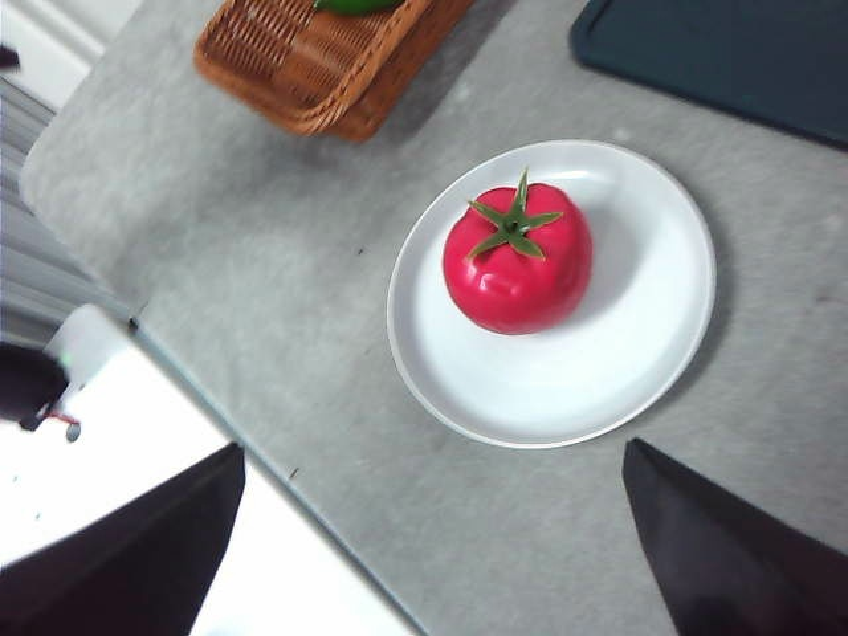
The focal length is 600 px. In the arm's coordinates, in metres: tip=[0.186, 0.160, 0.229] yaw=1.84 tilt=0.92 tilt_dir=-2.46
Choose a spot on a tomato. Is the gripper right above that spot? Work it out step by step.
Tomato: pixel (518, 261)
Spot straight below the gripper: (628, 544)
Gap right in the picture ~ -0.023 m
Gap up in the picture ~ 0.125 m
Picture right, in the arm's axes = (cos(yaw), sin(yaw)) = (cos(1.84), sin(1.84)) = (-0.266, 0.964)
Picture up, in the arm's axes = (-sin(yaw), cos(yaw)) = (-0.964, -0.266)
Move = gap right * picture right + gap up * picture up = -0.023 * (-0.266, 0.964) + 0.125 * (-0.964, -0.266) = (-0.114, -0.055) m
Goal = tip + move = (0.186, 0.160) + (-0.114, -0.055) = (0.072, 0.105) m
Distance to move = sqrt((-0.114)**2 + (-0.055)**2) = 0.127 m
Lined up (within 0.02 m)? 0.127 >= 0.02, so no
